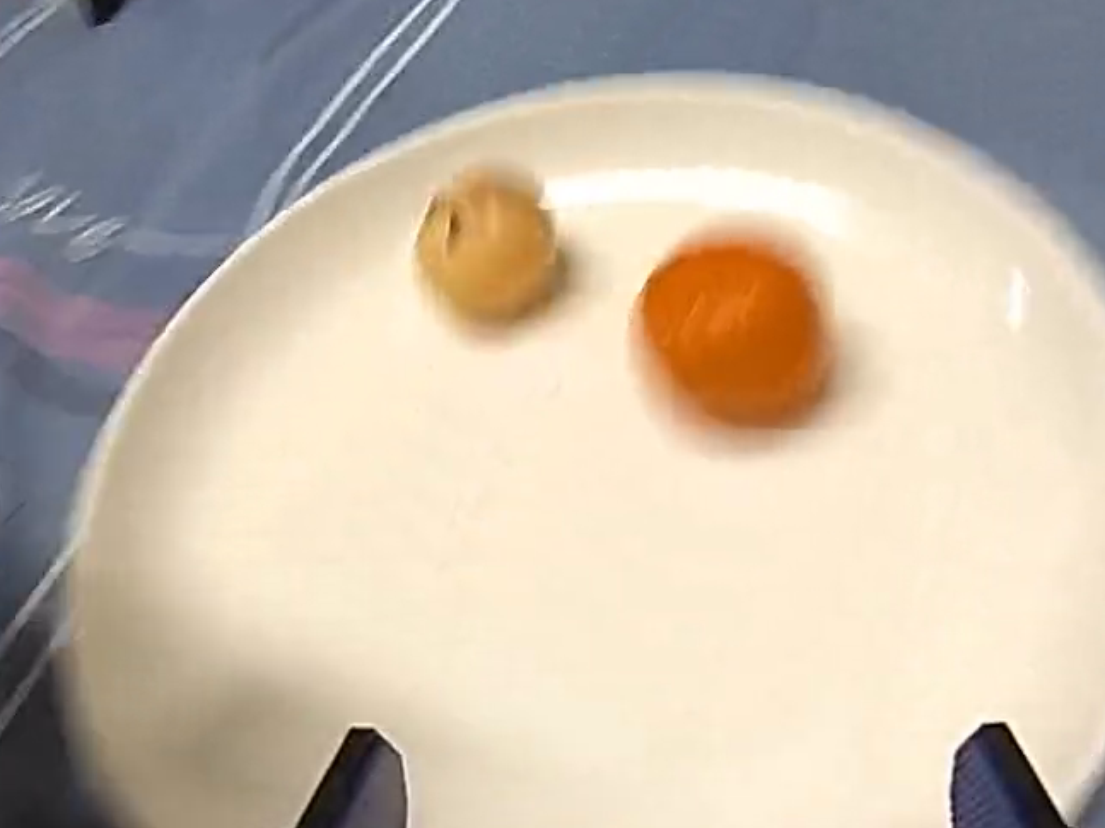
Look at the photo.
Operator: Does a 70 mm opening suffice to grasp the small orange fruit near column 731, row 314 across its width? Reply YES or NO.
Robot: YES
